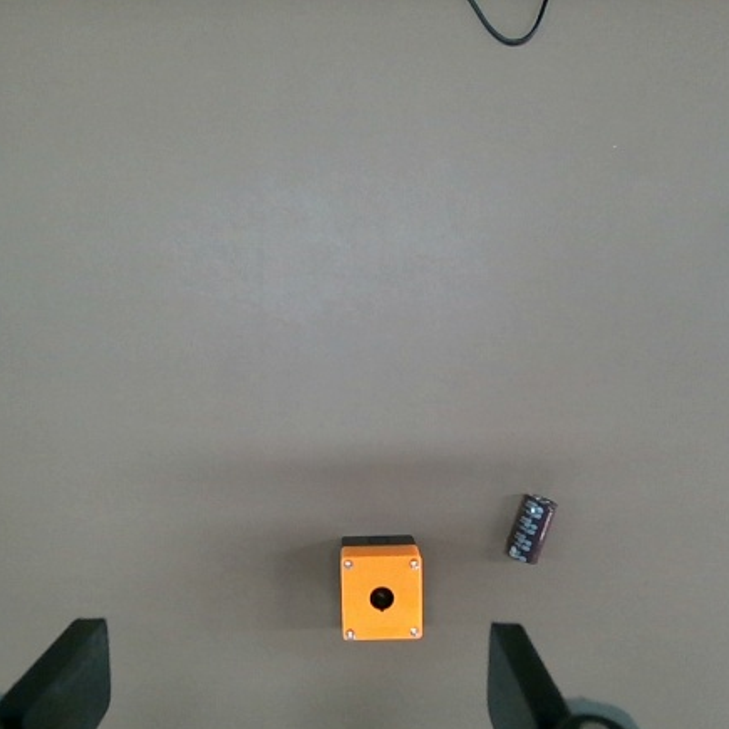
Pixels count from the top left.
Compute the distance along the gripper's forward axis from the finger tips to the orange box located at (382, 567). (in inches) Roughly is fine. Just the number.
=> 16
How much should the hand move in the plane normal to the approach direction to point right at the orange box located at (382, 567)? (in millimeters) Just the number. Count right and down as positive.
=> 46, 135
